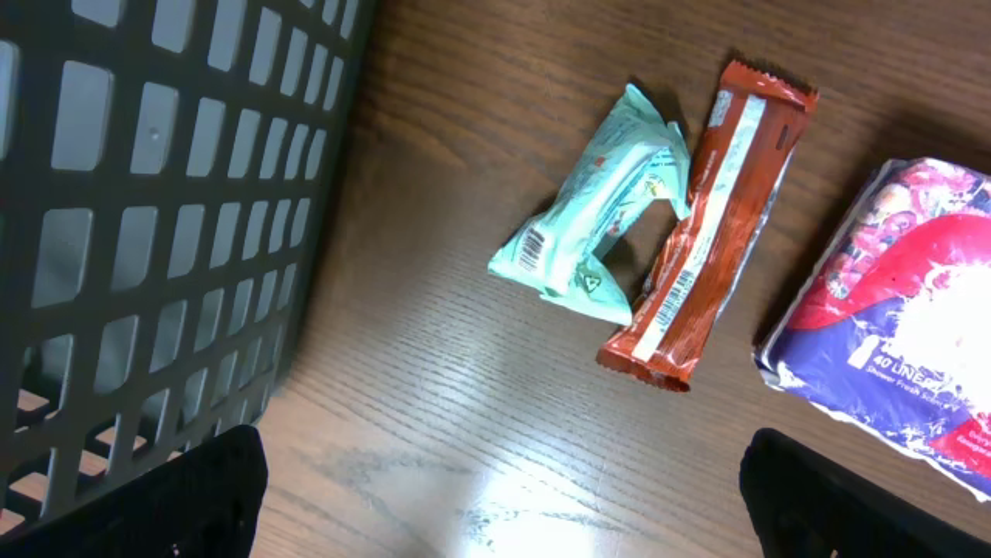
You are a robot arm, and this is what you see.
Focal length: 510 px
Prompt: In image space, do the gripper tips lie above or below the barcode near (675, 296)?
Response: Below.

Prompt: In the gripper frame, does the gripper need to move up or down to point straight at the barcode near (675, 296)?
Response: Down.

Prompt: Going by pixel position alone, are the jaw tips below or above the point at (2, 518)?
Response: Above.

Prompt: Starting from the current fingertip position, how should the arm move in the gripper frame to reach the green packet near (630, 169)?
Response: 6.3 centimetres to the right, 1.4 centimetres up, 16.7 centimetres forward.

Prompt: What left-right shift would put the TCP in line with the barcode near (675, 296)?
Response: 9.2 centimetres to the right.

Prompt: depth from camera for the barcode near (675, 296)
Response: 26.2 centimetres.

